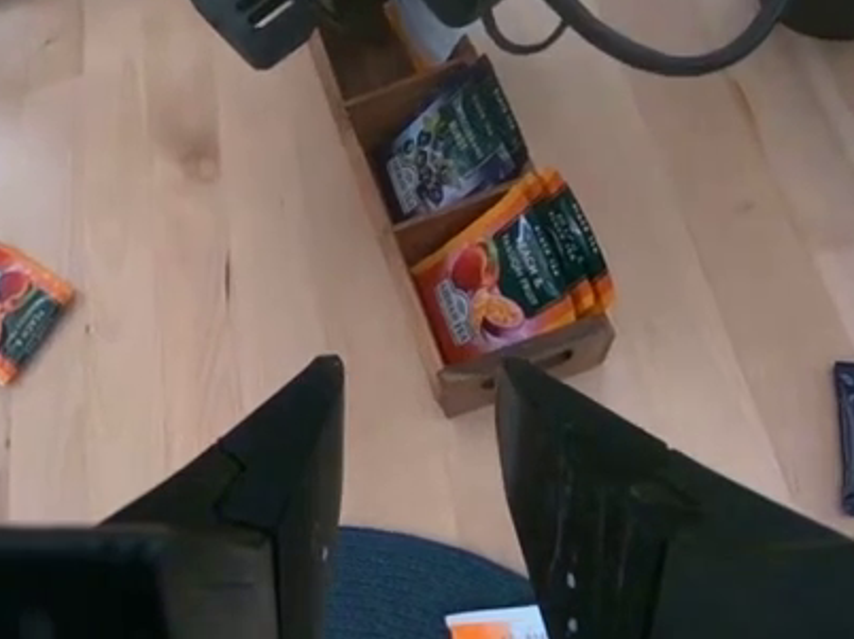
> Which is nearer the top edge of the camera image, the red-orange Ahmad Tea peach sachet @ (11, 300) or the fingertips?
the red-orange Ahmad Tea peach sachet @ (11, 300)
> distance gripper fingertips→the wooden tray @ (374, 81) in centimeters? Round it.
29
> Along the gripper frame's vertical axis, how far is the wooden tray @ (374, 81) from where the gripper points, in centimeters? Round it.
up 3
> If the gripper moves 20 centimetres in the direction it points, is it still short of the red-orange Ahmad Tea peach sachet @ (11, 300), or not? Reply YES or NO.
YES
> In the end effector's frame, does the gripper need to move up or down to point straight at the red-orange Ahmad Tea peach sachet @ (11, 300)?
down
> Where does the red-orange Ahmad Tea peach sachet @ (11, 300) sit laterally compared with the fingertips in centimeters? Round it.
left 22
